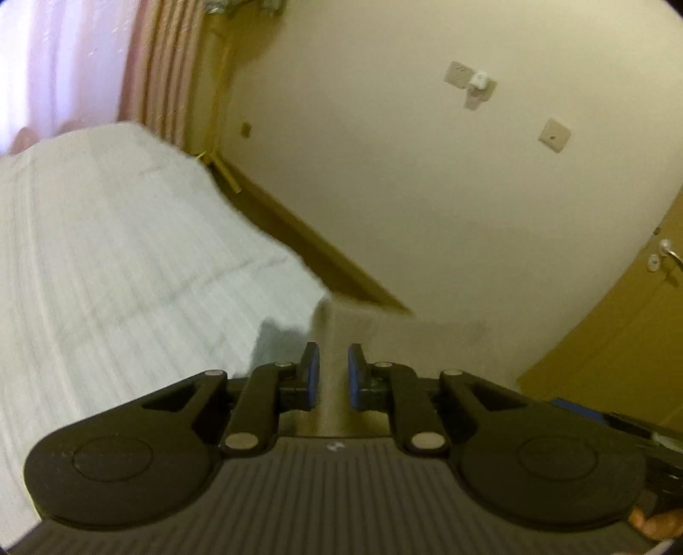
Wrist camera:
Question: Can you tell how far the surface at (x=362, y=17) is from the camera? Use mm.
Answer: Roughly 1040 mm.

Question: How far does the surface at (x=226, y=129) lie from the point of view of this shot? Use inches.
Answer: 70.0 in from the camera.

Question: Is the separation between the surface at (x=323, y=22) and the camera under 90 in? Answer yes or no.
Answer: Yes

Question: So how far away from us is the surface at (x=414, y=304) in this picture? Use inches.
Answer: About 60.2 in.

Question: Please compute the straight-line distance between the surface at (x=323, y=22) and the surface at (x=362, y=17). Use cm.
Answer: Straight line: 21.2 cm.

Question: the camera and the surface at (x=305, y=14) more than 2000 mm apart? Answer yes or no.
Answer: No

